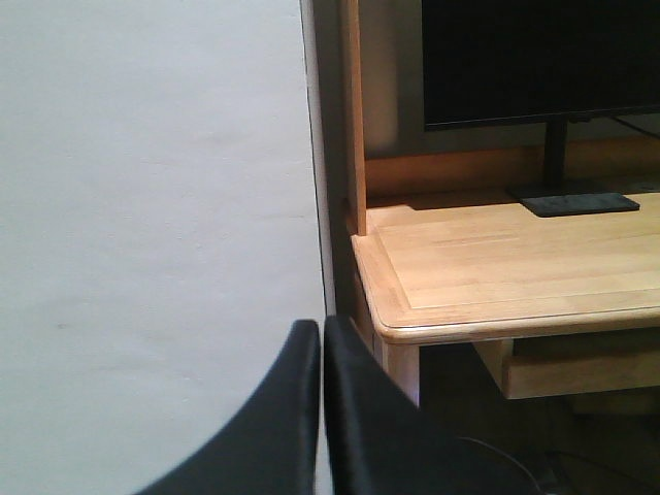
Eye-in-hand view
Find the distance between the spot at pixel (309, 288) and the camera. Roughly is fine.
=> Its depth is about 87 cm.
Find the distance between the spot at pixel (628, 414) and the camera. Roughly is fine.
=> Its depth is about 132 cm.
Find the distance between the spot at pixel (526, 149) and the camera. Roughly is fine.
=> Its depth is about 104 cm.
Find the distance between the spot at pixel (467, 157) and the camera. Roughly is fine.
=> Its depth is about 104 cm.
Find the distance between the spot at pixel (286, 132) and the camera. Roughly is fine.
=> Its depth is about 79 cm.
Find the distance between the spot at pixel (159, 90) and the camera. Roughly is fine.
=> Its depth is about 76 cm.
